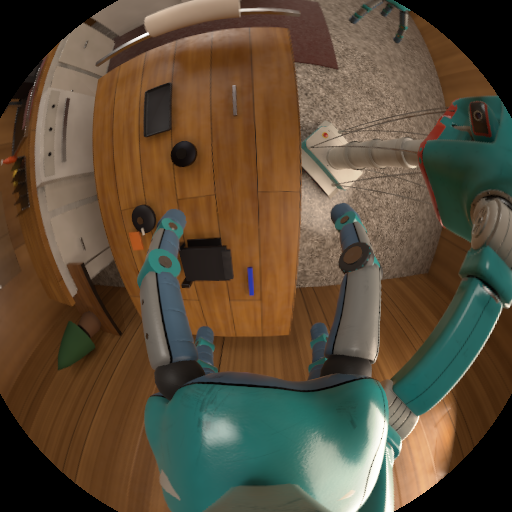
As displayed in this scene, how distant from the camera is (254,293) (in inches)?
28.44

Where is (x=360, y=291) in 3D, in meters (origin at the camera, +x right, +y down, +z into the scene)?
(0.033, 0.011, 0.048)

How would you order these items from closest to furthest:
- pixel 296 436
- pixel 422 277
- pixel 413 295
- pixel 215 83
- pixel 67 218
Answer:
1. pixel 296 436
2. pixel 215 83
3. pixel 67 218
4. pixel 413 295
5. pixel 422 277

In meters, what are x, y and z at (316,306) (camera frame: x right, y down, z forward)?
(0.556, 0.464, 1.500)

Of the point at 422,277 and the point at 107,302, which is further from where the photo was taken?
the point at 422,277

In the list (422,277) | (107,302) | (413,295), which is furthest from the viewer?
(422,277)

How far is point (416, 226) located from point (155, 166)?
2445 mm

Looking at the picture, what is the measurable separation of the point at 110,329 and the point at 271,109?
1905 millimetres

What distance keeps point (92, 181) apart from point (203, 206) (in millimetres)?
1547

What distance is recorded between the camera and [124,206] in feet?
1.794

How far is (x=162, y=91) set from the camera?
0.352m

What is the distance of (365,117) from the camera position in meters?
0.996

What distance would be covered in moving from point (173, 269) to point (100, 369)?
1666mm

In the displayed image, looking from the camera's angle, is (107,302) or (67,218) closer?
(67,218)

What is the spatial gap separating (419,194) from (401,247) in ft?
2.203

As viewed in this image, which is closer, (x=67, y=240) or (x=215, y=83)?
(x=215, y=83)

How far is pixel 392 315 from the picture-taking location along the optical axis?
48.65 inches

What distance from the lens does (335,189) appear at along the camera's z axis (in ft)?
3.974

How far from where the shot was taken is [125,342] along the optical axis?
1.086 metres

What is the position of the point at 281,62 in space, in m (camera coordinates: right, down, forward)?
(0.085, -0.649, 0.321)

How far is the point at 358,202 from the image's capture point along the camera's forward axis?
4.490 ft

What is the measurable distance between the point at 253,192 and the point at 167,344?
0.552m

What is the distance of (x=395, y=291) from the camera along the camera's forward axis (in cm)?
152.5
